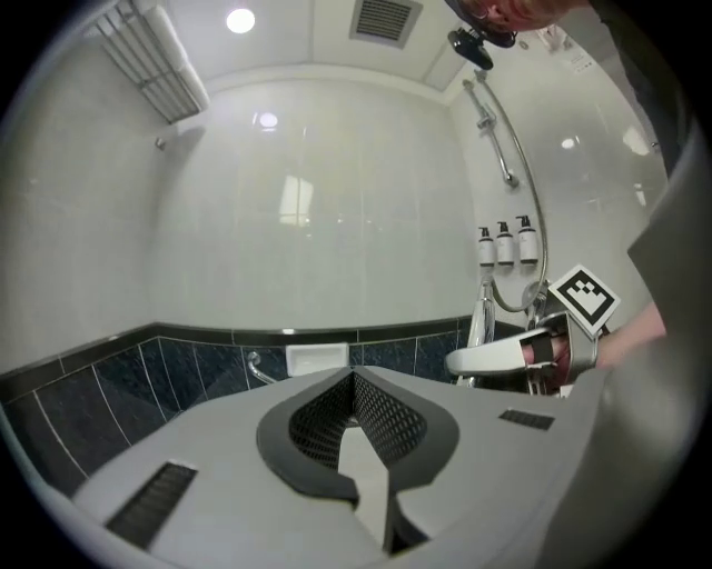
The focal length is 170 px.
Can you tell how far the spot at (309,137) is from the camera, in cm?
54.8
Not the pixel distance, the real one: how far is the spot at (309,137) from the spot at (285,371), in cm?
93.4
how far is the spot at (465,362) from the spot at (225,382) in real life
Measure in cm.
81.7
